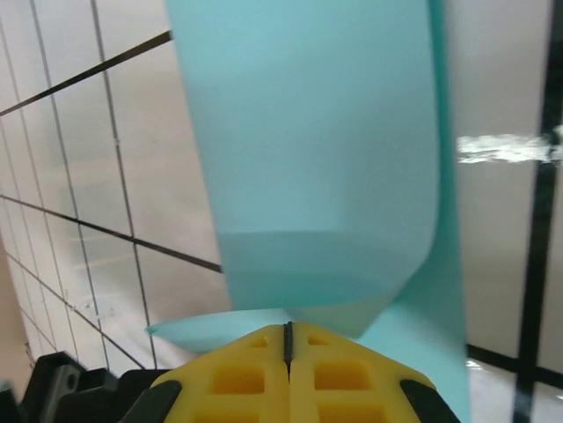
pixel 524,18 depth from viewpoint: 6.7 cm.
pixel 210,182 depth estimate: 14.8 cm.
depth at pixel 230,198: 14.2 cm.
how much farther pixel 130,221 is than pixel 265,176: 8.3 cm.
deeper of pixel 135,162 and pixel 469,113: Pixel 135,162.
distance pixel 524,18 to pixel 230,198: 10.6 cm.
